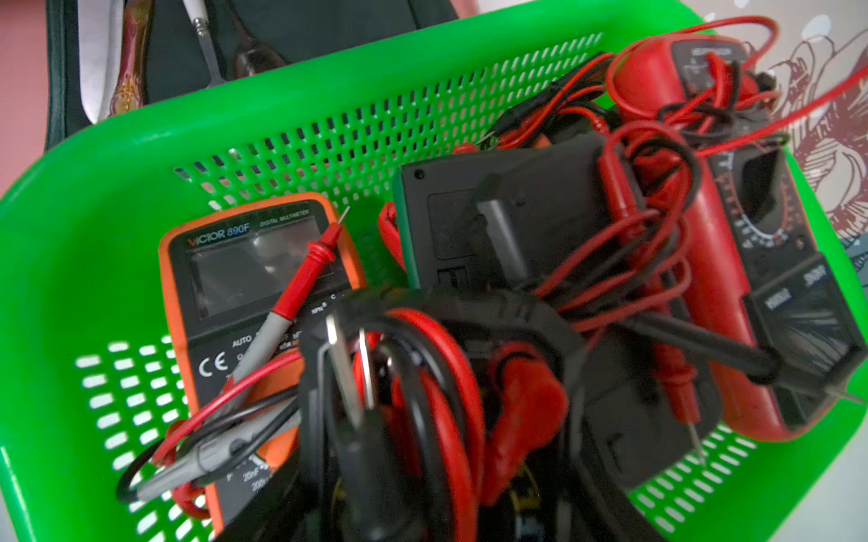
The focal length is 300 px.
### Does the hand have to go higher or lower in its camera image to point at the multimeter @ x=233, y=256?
up

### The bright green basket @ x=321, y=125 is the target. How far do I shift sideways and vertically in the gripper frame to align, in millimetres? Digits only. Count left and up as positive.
[55, 80]

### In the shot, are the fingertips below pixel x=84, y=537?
no

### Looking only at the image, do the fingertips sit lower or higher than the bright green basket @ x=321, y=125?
lower

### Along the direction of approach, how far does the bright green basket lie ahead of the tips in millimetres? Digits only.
93

